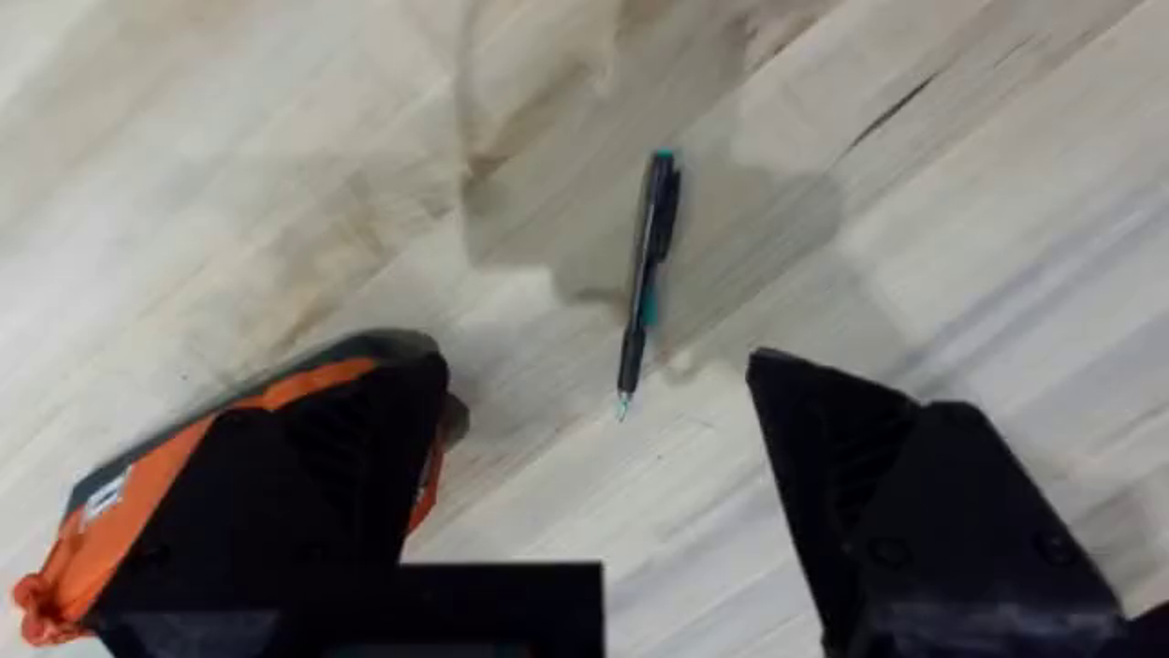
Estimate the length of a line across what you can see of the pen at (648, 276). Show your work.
Real span ≈ 13.0 cm
Edges: (631, 398), (666, 151)
Span in the image = √((666 - 631)² + (398 - 151)²) = 249 px
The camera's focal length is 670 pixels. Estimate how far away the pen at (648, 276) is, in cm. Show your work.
Distance from the camera = focal length · real span / span in the image = 670 · 13.0 / 249 = 35.0 cm
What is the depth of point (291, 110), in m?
0.333
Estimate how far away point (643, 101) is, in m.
0.329
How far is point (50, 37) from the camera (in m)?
0.325
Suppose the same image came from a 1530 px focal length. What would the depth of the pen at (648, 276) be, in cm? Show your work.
Distance from the camera = focal length · real span / span in the image = 1530 · 13.0 / 249 = 79.9 cm
